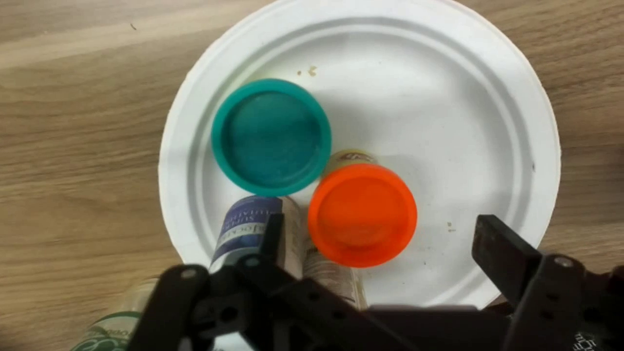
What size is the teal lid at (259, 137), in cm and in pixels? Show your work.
Physical size ≈ 5.0 cm
Edges: (211, 137), (330, 137)
Apparent size = 330 − 211 = 119 px
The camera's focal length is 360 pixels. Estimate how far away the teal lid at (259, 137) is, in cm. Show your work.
Depth = focal length × physical size ÷ apparent size = 360 × 5.0 ÷ 119 = 15.1 cm
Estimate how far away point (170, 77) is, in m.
0.195
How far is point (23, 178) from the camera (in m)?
0.216
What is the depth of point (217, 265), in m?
0.152
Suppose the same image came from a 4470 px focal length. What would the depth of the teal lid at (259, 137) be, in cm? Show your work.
Depth = focal length × physical size ÷ apparent size = 4470 × 5.0 ÷ 119 = 187.8 cm
